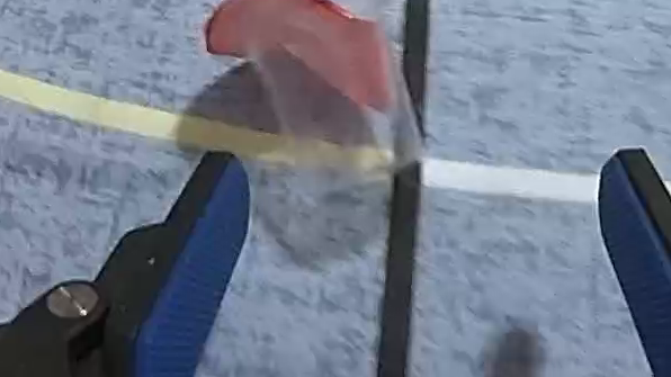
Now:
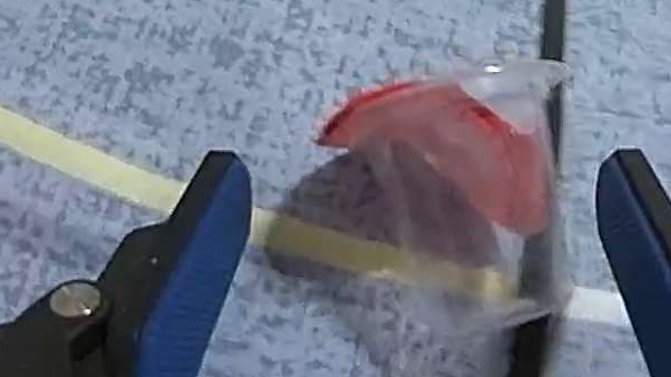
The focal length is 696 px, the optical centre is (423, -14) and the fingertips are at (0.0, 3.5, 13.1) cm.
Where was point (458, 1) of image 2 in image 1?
out of view
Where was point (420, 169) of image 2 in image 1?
[286, 60]
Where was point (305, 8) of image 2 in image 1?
out of view
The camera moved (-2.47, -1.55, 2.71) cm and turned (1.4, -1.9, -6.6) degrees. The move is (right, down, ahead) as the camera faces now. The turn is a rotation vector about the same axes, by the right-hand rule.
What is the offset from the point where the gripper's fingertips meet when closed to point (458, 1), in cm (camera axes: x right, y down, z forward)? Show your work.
Same point in image 1: out of view, so can't triangulate
Depth ~ 16.3 cm
Right of the camera = (x - centre x) * depth / focal length = (458 - 423) * 16.3 / 696 = 0.8 cm
Down from the camera = (y - centre y) * depth / focal length = (1 - (-14)) * 16.3 / 696 = 0.4 cm
From the fingertips = (right, down, depth) - fingertips = (0.8, 0.4, 16.3) - (0.0, 3.5, 13.1) = (0.8, -3.1, 3.2) cm
Would closing now pinch that exact spot? no
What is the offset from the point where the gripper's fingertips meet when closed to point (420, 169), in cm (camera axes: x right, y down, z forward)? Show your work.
Same point in image 1: (286, 60)
Lens distortion: small
Corrected for the turn = (286, 60) rotated by (-1.4, 1.9, 6.6) degrees = (301, 62)
Parallax in x = 301 - 420 = -119 px
Pixels from centre = 301 - 423 = -122 px
Depth = (focal length * move right - pixels from centre * move ahead) / parallax = (696 * (-2.47) - (-122) * 2.71) / (-119) = (-1719.12 - (-330.62)) / (-119) = -1388.5 / (-119) = 11.7 cm
Right of the camera = (x - centre x) * depth / focal length = (420 - 423) * 11.7 / 696 = -0.1 cm
Down from the camera = (y - centre y) * depth / focal length = (169 - (-14)) * 11.7 / 696 = 3.1 cm
From the fingertips = (right, down, depth) - fingertips = (-0.1, 3.1, 11.7) - (0.0, 3.5, 13.1) = (-0.1, -0.4, -1.4) cm
Would closing now pinch that exact spot? yes
